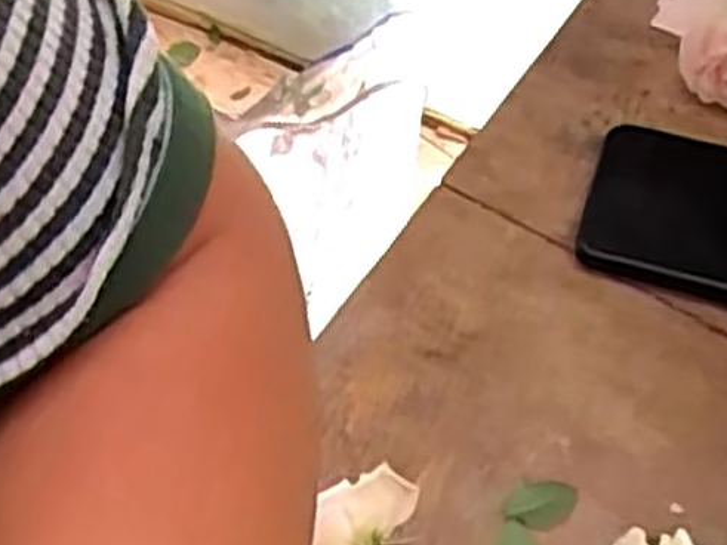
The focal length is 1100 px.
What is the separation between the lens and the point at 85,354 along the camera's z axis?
23.6 cm

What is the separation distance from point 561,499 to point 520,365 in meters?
0.056

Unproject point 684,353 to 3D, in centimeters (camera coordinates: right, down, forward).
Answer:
(12.9, 3.2, 43.7)

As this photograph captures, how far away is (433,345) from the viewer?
445mm

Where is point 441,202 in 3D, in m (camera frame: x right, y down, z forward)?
(0.035, -0.031, 0.483)

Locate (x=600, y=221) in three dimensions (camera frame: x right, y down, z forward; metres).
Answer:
(0.101, -0.022, 0.464)

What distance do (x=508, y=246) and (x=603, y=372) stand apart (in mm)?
69

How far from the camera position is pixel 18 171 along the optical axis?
21.0 cm

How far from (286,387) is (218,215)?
1.64 inches

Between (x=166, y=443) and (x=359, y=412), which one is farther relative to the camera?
(x=359, y=412)

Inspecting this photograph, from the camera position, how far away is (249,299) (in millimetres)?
250

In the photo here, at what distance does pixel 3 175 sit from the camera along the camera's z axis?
208 mm

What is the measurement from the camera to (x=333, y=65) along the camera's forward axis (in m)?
1.470

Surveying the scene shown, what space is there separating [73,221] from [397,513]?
0.186 m

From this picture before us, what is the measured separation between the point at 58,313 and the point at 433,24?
132.3 centimetres

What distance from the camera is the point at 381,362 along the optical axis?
441mm

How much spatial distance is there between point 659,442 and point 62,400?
0.256m

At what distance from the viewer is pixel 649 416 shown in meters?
0.424

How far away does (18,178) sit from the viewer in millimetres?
210
